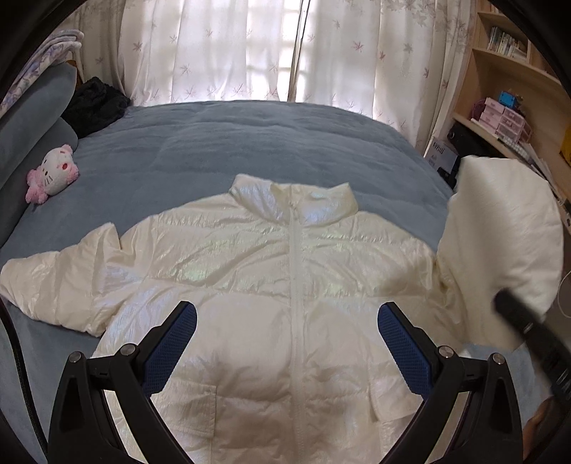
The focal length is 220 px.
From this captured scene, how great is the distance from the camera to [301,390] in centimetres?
20.2

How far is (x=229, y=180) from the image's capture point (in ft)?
1.53

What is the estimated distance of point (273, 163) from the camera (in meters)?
0.53

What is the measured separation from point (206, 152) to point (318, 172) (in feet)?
1.00

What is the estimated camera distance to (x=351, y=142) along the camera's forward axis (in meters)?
0.69

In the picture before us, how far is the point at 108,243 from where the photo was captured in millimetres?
256

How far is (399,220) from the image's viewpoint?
0.45 metres

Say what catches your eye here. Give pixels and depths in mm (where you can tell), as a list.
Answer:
- grey pillow (32, 118)
- blue bed (250, 143): 585 mm
- shiny white puffer jacket (286, 286): 297 mm

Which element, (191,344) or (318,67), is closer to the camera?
(191,344)

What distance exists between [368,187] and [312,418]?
503mm

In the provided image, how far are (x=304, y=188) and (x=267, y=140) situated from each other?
0.29 m

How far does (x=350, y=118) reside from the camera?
888mm

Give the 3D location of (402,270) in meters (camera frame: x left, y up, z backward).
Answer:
(-0.195, -0.045, -0.331)

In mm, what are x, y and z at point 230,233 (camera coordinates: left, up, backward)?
(83, 15, -331)

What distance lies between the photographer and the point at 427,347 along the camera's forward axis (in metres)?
0.07

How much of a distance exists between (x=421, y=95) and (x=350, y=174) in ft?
2.67

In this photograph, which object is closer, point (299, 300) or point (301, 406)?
point (301, 406)

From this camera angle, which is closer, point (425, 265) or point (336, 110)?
point (425, 265)
